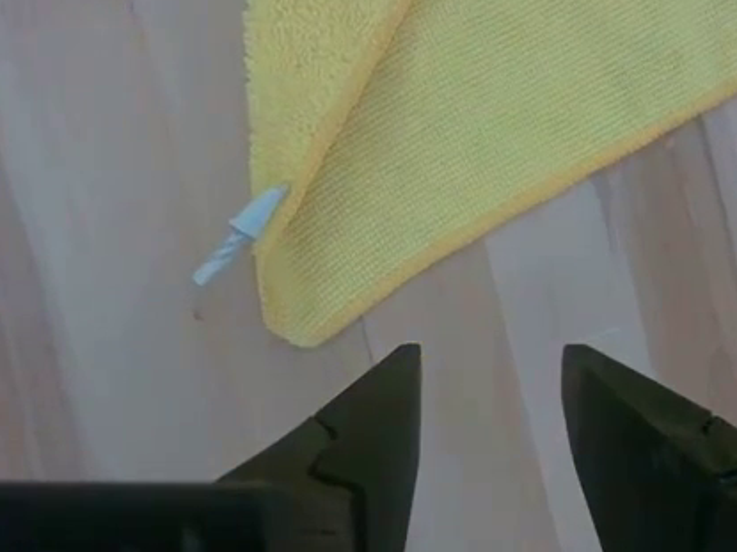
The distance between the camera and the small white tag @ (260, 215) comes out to 0.19 meters.
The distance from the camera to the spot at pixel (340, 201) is 0.18 meters.
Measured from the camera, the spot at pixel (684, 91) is 0.17 meters away.
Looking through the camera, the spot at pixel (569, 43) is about 0.17 meters away.
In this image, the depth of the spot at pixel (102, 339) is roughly 0.19 meters.
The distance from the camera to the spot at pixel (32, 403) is 0.19 meters.
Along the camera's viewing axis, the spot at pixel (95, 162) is 0.19 meters out.
